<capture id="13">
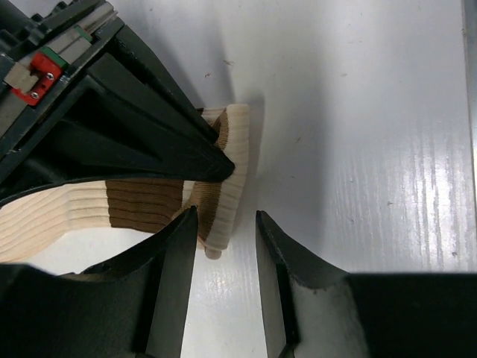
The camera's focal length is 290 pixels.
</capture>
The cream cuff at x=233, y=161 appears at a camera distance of 152 millimetres.
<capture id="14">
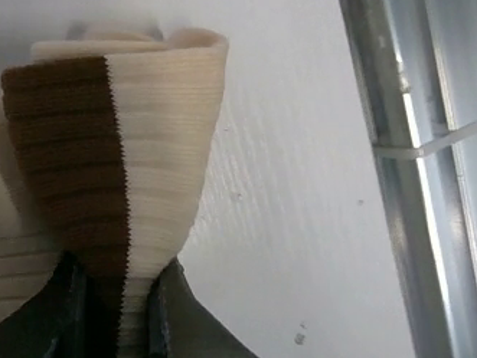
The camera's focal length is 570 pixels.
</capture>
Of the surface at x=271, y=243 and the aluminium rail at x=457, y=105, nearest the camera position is the surface at x=271, y=243.
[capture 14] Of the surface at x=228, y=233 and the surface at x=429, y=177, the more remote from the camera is the surface at x=429, y=177.
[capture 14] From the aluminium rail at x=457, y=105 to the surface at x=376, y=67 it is 38 millimetres.
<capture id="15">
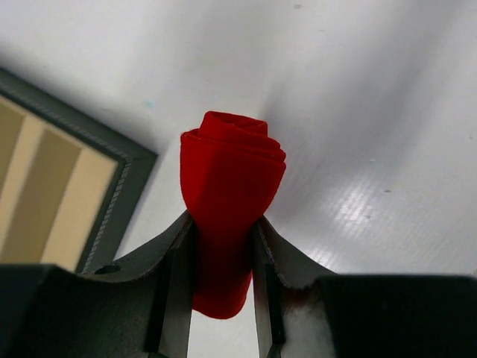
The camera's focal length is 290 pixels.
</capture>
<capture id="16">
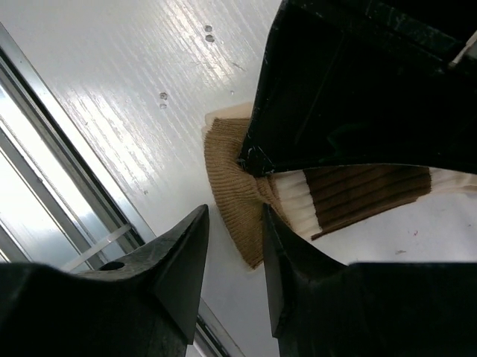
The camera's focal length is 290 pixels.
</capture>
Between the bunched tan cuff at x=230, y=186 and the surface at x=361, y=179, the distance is 71 millimetres.
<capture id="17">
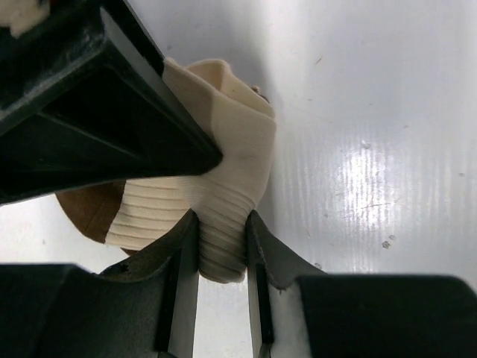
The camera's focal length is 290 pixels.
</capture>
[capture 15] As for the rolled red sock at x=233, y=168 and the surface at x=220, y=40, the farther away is the surface at x=220, y=40.
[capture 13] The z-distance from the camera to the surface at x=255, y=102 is 161 millimetres.
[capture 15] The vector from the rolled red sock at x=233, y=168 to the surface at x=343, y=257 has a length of 146 millimetres.
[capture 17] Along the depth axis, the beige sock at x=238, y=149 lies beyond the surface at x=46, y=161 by 36 millimetres.
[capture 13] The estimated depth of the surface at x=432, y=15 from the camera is 127 millimetres.
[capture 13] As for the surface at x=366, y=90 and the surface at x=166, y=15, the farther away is the surface at x=166, y=15.
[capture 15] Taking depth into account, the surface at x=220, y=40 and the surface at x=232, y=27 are 12 millimetres apart.
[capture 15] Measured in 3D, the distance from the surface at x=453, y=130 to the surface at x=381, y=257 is 100 millimetres.
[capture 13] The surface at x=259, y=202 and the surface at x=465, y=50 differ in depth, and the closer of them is the surface at x=465, y=50.
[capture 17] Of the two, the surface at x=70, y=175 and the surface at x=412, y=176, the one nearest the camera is the surface at x=70, y=175.
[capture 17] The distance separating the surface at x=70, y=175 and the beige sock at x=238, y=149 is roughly 67 millimetres.
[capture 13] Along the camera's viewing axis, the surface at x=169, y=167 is 147 millimetres out.
